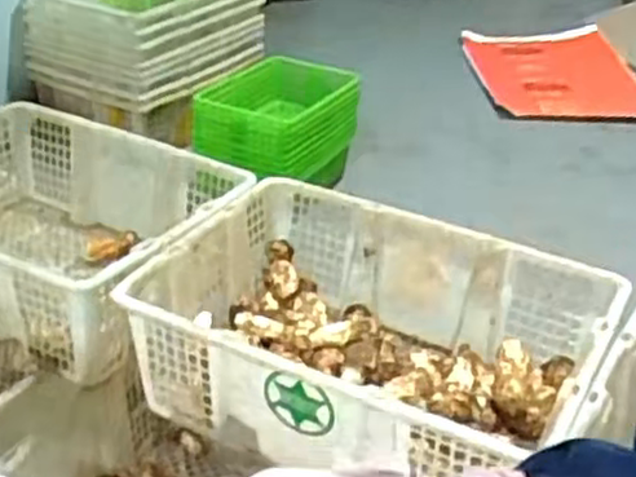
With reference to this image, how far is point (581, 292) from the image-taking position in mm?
1081

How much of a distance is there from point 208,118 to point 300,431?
3.097 feet

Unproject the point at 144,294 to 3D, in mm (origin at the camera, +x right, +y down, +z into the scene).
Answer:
(-196, 62, 992)

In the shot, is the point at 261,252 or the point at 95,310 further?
the point at 261,252

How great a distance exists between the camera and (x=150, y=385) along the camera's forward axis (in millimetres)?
1023

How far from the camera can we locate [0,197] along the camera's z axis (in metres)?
1.505

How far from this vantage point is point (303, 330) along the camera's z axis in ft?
3.688

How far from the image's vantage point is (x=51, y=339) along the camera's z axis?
107.4 centimetres

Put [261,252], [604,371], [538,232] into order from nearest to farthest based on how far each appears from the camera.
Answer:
[604,371]
[261,252]
[538,232]

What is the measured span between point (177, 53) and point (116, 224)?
27.40 inches

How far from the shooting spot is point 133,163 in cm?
134.8

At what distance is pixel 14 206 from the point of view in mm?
1472

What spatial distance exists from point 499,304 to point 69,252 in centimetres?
64.3

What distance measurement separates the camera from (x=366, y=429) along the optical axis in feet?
2.951

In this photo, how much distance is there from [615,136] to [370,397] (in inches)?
66.34

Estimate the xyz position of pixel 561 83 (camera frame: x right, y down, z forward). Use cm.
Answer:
(72.1, -46.5, 269.4)

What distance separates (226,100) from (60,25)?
1.356 ft

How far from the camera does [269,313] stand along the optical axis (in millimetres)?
1159

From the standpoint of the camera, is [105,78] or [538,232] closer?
[105,78]

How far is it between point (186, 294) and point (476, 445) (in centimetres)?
42.5

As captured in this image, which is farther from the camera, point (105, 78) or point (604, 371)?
point (105, 78)

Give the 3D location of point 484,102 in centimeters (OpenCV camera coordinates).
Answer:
(45.4, -37.7, 248.0)

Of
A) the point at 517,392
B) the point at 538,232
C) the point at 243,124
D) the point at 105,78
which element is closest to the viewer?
the point at 517,392
